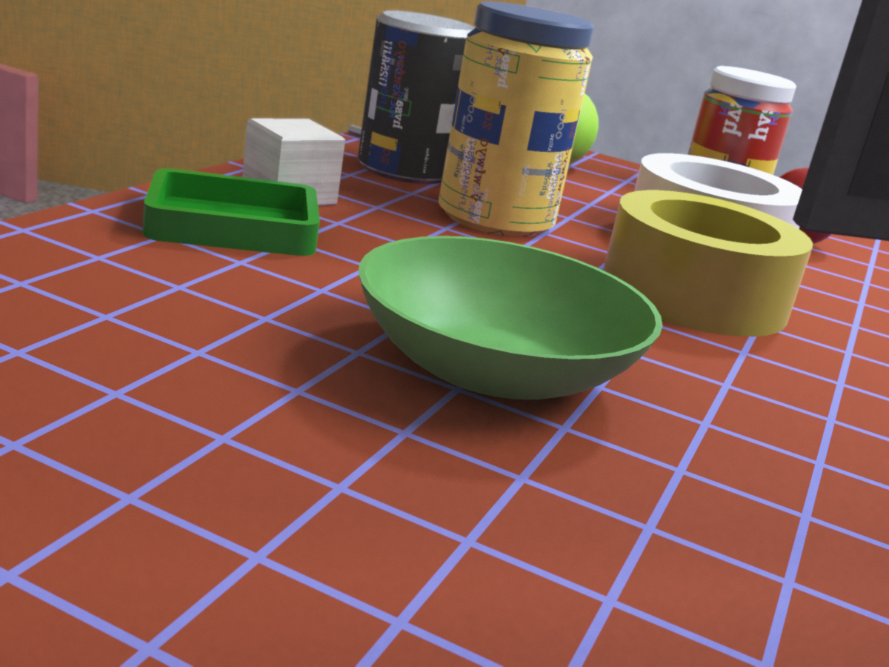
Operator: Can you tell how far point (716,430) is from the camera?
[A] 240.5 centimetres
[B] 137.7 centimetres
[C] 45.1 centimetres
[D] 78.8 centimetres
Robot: C
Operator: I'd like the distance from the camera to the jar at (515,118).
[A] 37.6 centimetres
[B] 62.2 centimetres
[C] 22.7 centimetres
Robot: B
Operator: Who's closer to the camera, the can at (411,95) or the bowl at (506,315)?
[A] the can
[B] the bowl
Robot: B
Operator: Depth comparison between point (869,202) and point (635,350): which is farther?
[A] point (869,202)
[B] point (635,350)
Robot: B
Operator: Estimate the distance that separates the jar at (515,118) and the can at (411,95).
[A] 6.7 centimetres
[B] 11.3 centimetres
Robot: B
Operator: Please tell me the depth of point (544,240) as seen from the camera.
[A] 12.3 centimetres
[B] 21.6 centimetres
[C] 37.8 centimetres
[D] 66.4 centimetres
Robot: D
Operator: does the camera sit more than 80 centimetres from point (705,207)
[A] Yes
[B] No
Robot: B
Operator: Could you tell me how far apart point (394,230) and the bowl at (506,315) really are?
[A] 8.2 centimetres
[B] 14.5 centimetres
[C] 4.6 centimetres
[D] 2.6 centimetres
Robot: B
